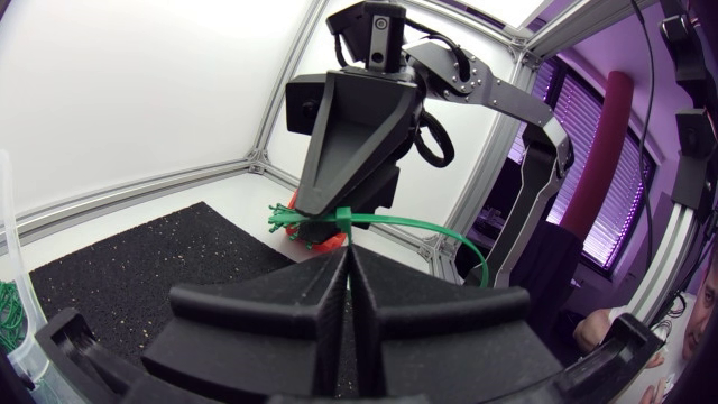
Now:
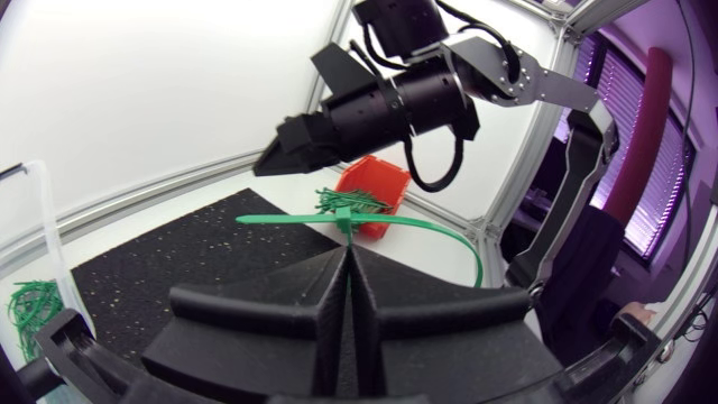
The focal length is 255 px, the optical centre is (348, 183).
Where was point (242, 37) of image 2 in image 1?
[208, 47]
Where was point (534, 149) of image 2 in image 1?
[488, 170]
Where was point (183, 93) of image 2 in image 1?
[145, 99]
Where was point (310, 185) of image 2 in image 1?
[263, 201]
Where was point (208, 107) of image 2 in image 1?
[167, 116]
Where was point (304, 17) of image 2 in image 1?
[269, 32]
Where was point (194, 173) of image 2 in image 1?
[150, 183]
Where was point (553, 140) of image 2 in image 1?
[507, 161]
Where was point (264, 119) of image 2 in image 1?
[221, 133]
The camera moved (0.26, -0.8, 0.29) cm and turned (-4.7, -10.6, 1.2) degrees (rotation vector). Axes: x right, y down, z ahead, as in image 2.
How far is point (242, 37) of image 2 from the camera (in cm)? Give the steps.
In image 1: (208, 47)
Lens distortion: too large to triangulate
Estimated depth: about 49.0 cm
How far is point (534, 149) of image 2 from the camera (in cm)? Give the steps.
In image 1: (488, 170)
Lens distortion: too large to triangulate
Estimated depth: about 60.0 cm
